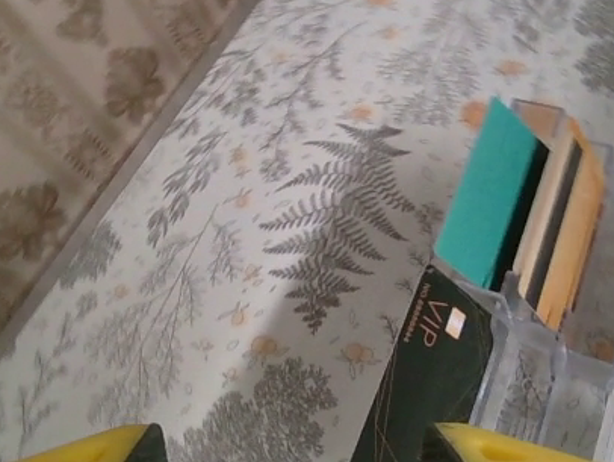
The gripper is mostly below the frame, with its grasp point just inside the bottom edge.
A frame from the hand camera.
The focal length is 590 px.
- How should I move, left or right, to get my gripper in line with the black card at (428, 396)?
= right
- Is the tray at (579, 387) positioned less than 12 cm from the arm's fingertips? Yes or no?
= No.
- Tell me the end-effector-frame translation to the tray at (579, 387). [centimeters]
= right 15.2, then down 13.1, then forward 17.0
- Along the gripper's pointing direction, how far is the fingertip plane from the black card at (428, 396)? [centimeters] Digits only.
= 10.6
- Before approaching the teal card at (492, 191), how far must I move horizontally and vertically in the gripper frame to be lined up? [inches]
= right 3.6, then down 1.0
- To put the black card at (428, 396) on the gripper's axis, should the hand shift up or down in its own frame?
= down
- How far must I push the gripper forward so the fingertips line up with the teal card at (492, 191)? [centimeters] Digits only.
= 17.6
